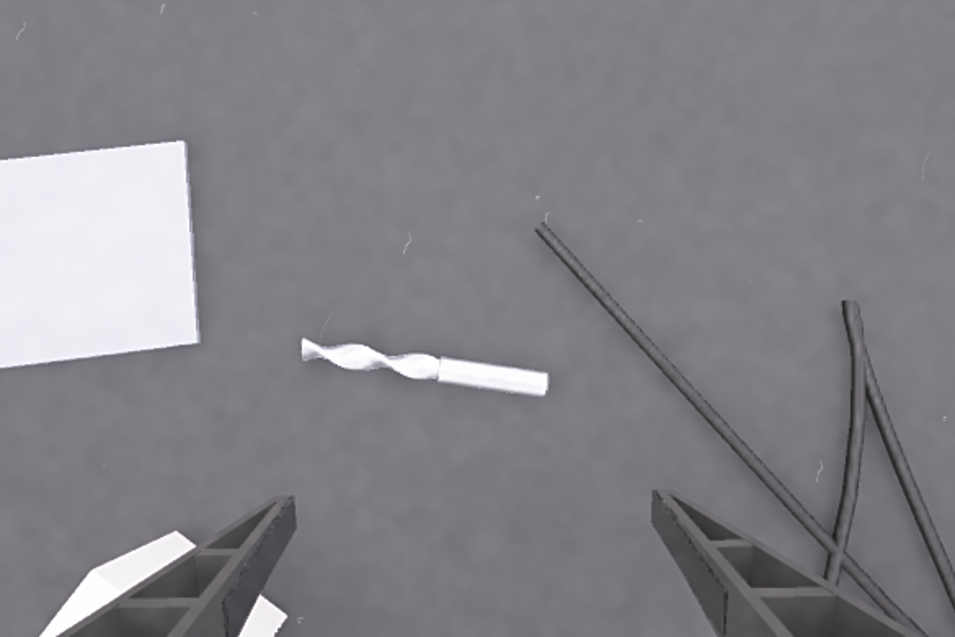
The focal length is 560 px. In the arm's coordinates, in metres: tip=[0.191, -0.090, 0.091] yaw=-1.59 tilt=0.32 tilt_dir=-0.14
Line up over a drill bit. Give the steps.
Drill bit: at (435, 368)
Spot straight below the gripper: (462, 460)
Error right in the image ≈ -0.011 m
Error up in the image ≈ 0.036 m
Image right, in the arm's axes = (cos(yaw), sin(yaw)) = (cos(-1.59), sin(-1.59)) = (-0.019, -1.000)
Image up, in the arm's axes = (-sin(yaw), cos(yaw)) = (1.000, -0.019)
Move = error right · image right + error up · image up = -0.011 · (-0.019, -1.000) + 0.036 · (1.000, -0.019) = (0.036, 0.010) m
Goal = tip + move = (0.191, -0.090) + (0.036, 0.010) = (0.227, -0.080) m
Length of the move = √(0.036² + 0.010²) = 0.037 m
Already lined up (within 0.02 m)? 0.037 ≥ 0.02, so no
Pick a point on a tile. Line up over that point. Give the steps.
Tile: at (82, 255)
Spot straight below the gripper: (462, 460)
Error right in the image ≈ -0.154 m
Error up in the image ≈ 0.084 m
Image right, in the arm's axes = (cos(yaw), sin(yaw)) = (cos(-1.59), sin(-1.59)) = (-0.019, -1.000)
Image up, in the arm's axes = (-sin(yaw), cos(yaw)) = (1.000, -0.019)
Move = error right · image right + error up · image up = -0.154 · (-0.019, -1.000) + 0.084 · (1.000, -0.019) = (0.087, 0.152) m
Goal = tip + move = (0.191, -0.090) + (0.087, 0.152) = (0.278, 0.062) m
Length of the move = √(0.087² + 0.152²) = 0.175 m
Already lined up (within 0.02 m)? 0.175 ≥ 0.02, so no
